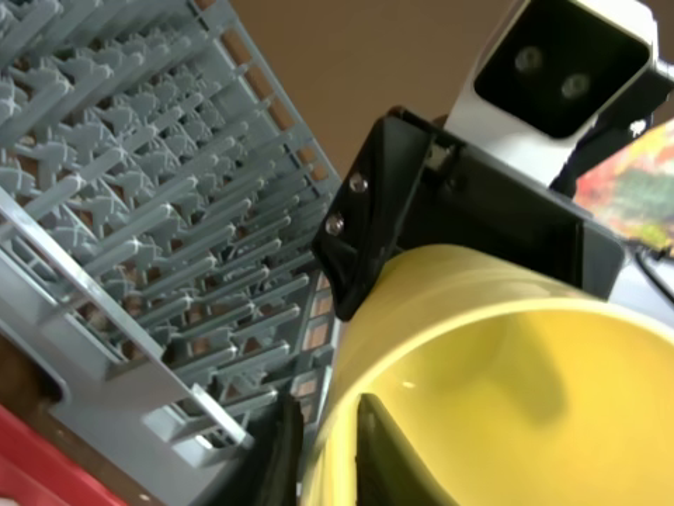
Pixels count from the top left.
1. Which is farther from the spot the photo was taken from, point [641, 61] or point [278, 357]? Return JSON.
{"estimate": "point [278, 357]"}
2. Which is farther from the spot the photo was taken from, point [32, 245] or point [146, 270]? Return JSON.
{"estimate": "point [146, 270]"}
3. Which is farther from the spot the photo was taken from, point [471, 214] or point [149, 218]? Return JSON.
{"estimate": "point [149, 218]"}
4. Tell me the distance between the camera and point [594, 104]. Report lengths in millimeters. Return JSON.
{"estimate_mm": 158}
5. What's the spatial distance between point [641, 61] and point [149, 218], in millimeters? Return JSON.
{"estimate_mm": 351}
